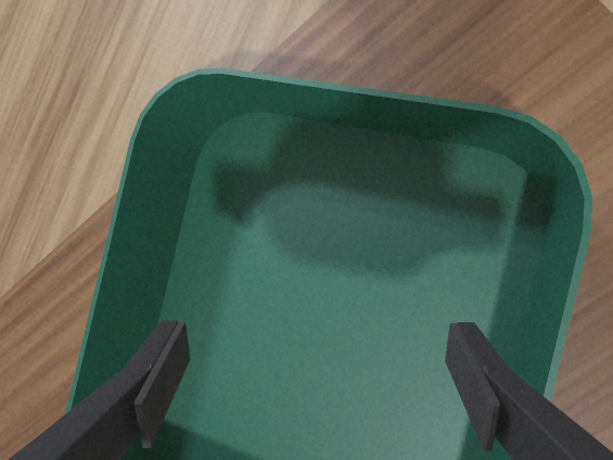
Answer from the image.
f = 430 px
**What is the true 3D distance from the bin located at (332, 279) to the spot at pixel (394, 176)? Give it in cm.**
5.8 cm

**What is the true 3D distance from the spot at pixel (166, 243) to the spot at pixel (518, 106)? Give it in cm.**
18.3 cm

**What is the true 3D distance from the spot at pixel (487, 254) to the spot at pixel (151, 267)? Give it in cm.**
16.1 cm

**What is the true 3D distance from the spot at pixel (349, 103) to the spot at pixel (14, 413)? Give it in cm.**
26.7 cm

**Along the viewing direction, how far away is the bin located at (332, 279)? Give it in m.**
0.210 m

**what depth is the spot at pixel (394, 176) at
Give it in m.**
0.204 m

